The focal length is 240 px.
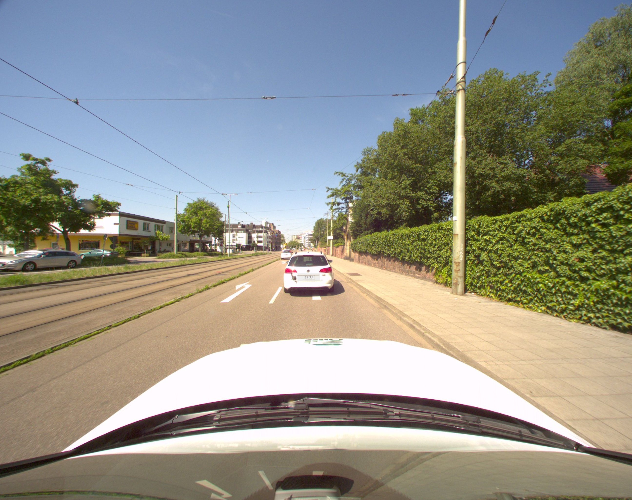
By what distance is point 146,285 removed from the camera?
9.92m

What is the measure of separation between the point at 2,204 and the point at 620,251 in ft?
110

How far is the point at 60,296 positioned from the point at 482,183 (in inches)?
817

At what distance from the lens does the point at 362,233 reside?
22.5 metres

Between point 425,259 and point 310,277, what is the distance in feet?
17.8

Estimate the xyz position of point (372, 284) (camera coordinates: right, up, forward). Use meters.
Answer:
(1.99, -1.36, 9.02)

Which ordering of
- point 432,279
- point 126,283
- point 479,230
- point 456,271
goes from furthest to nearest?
point 126,283 → point 432,279 → point 456,271 → point 479,230

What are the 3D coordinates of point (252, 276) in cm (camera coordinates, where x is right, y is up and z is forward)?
(-384, -157, 1331)

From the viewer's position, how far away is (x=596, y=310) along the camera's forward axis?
411 centimetres

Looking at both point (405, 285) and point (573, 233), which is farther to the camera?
point (405, 285)

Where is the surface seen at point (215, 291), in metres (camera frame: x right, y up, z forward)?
(-3.86, -1.54, 8.72)

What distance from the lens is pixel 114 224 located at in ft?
118

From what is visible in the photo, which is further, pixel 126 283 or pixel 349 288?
pixel 126 283

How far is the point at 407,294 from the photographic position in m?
7.17

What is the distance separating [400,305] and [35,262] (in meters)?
24.8

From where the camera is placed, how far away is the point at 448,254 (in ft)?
26.9

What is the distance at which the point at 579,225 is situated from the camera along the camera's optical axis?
4.36 metres

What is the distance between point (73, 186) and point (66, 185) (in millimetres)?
930

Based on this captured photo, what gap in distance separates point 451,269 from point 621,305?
431 cm

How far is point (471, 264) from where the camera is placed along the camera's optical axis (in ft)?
23.8

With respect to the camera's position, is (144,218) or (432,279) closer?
(432,279)

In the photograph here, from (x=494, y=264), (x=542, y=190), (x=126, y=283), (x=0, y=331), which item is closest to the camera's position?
(x=0, y=331)

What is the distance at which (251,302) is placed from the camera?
6.70m
